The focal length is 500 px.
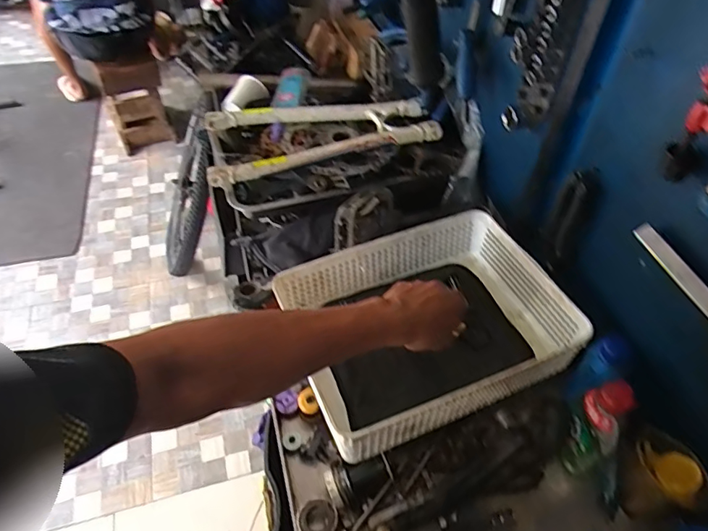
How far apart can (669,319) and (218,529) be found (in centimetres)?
122.7

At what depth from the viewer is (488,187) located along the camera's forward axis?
0.839 m

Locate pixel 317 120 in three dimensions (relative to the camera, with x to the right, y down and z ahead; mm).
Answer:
(-63, -252, 867)

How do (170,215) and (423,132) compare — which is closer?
(423,132)

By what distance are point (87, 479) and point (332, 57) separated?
1.296m

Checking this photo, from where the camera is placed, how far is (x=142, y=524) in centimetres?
135.3

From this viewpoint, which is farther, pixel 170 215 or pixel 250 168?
pixel 170 215

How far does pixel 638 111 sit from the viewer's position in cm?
52.0

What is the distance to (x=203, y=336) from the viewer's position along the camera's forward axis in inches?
16.30

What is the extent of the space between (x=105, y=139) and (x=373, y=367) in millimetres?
2216

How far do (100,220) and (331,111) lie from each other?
1.534 m

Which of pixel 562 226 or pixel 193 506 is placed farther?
pixel 193 506

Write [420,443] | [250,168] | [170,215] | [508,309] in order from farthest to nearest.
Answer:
[170,215], [250,168], [508,309], [420,443]

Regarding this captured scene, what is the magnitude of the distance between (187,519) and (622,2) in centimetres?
145.8

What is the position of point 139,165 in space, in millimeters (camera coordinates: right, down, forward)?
(-957, -448, 2253)

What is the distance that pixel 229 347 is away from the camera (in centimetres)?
42.6

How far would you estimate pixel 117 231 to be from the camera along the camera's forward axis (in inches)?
80.06

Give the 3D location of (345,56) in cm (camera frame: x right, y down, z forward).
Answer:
(-2.0, -50.3, 119.7)

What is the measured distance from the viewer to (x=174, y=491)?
4.591ft

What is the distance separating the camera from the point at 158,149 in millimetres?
2330

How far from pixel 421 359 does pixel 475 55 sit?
47.6 cm

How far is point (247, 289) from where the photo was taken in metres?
0.719

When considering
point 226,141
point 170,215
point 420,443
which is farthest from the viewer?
point 170,215
